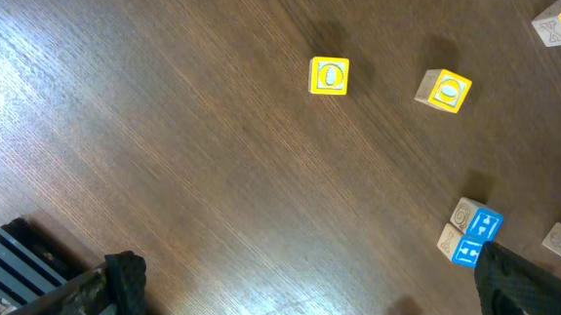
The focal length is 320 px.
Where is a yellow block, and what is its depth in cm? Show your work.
Location: (330, 68)
Edges: (310, 75), (347, 77)
Size in the image = sqrt((347 - 310)**2 + (77 - 75)**2) = 37 px
Physical size ~ 3.1 cm
Distance from the camera = focal length * physical size / size in the image = 320 * 3.1 / 37 = 26.8 cm
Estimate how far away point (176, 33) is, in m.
0.281
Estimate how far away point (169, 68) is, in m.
0.287
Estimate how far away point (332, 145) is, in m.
0.313
